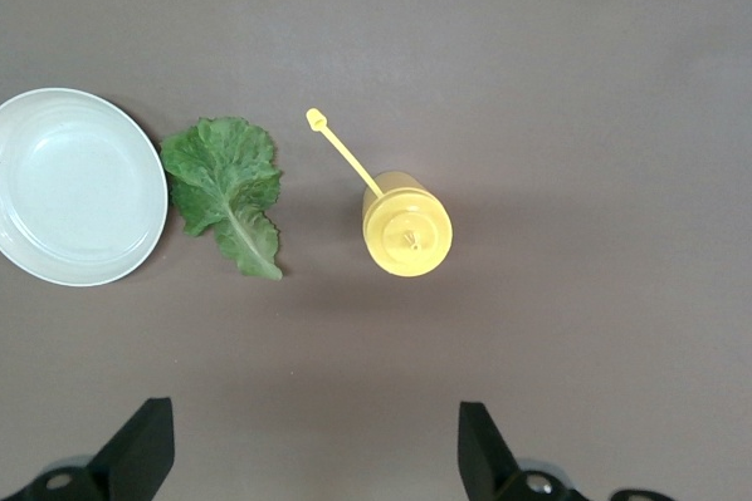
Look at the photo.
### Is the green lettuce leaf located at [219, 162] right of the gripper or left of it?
Pretty sure it's left.

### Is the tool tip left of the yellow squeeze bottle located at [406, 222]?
Yes.

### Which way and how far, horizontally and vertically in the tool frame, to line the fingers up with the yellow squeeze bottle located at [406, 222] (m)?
In gripper coordinates, pointing the fingers straight at the yellow squeeze bottle located at [406, 222] calls for a shift of 0.050 m to the right and 0.049 m up.

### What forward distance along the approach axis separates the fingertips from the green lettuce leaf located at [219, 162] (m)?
The green lettuce leaf located at [219, 162] is 0.336 m ahead.

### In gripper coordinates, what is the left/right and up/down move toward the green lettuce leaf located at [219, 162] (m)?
The alignment correction needed for the green lettuce leaf located at [219, 162] in the gripper frame is 0.119 m to the left and 0.096 m up.

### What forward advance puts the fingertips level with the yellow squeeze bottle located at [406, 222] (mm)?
It's 178 mm.

